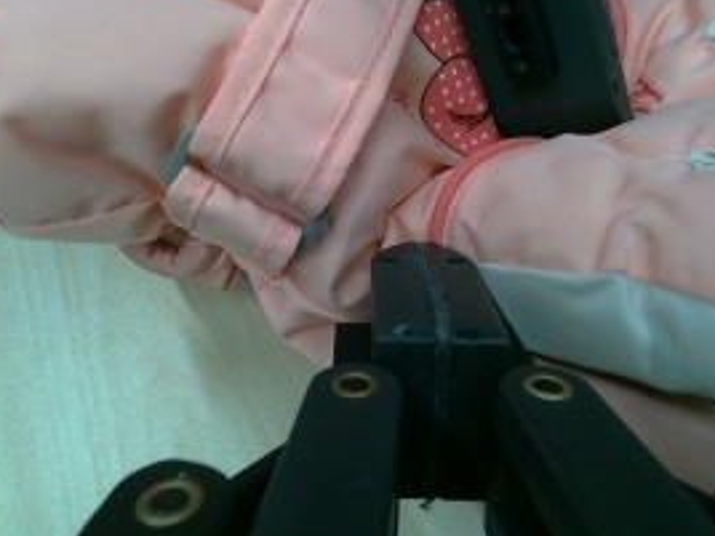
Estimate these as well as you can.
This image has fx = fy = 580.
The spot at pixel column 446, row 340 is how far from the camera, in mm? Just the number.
71
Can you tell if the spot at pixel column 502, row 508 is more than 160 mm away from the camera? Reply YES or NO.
NO
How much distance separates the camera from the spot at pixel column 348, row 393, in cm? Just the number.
6.7
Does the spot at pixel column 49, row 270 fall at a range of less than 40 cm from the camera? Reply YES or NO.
YES
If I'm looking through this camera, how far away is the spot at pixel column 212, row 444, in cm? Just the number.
13.2
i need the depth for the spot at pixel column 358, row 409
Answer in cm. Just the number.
6.3
